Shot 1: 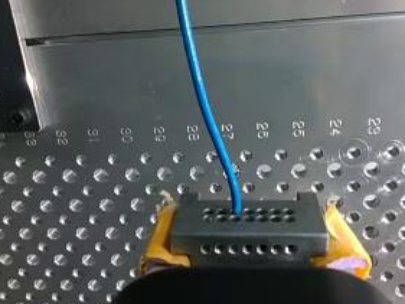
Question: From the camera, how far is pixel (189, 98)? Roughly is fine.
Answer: Pixel (189, 98) sits about 24 centimetres away.

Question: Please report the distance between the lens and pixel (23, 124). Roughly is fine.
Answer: It's about 26 centimetres away.

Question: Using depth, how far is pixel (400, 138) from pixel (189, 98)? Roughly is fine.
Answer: approx 12 centimetres

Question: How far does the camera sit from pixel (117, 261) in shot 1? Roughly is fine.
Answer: Looks like 29 centimetres.

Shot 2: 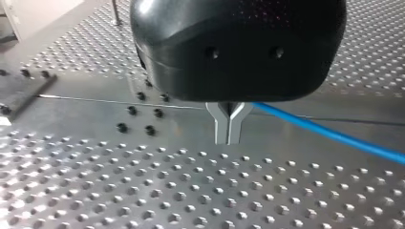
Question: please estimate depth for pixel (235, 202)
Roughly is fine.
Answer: Maybe 23 centimetres.

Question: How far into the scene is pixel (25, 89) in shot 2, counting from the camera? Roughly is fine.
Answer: The camera is 36 centimetres from pixel (25, 89) in shot 2.

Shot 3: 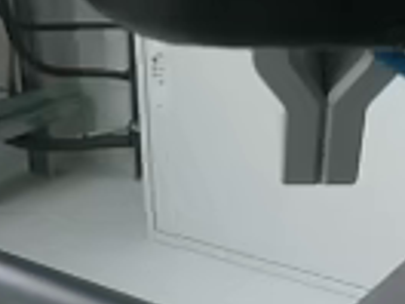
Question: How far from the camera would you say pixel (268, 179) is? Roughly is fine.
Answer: I'd estimate 161 centimetres.

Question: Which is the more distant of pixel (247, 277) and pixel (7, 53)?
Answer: Pixel (7, 53), it's more distant.

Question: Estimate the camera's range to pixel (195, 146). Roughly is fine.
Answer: The camera is 169 centimetres from pixel (195, 146).

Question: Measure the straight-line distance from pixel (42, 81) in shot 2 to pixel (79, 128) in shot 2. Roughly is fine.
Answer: I'd say 12 centimetres.

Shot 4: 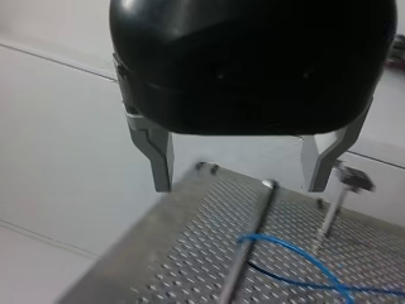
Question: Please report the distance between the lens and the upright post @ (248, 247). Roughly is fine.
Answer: Somewhere near 28 centimetres.

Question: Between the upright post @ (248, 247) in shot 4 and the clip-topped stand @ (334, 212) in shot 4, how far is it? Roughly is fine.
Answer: I get 35 centimetres.

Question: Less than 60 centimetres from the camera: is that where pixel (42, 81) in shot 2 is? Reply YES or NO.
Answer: YES

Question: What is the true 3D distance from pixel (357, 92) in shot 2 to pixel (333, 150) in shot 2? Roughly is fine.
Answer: About 11 centimetres, straight-line.

